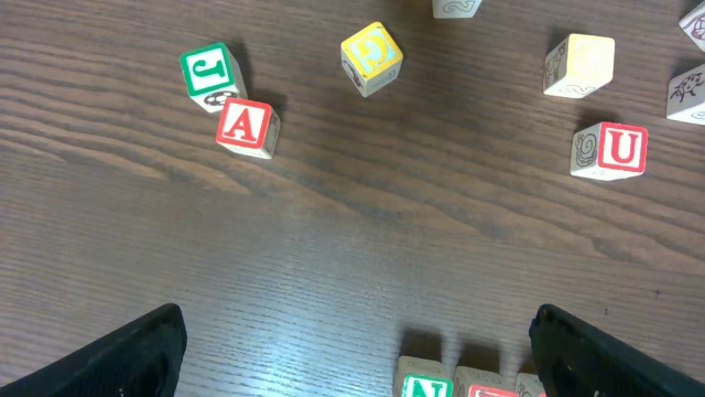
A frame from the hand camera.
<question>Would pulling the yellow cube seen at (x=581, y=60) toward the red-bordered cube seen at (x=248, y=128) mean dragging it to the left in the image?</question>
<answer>yes</answer>
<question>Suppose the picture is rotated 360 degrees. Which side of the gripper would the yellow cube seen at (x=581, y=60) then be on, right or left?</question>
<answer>right</answer>
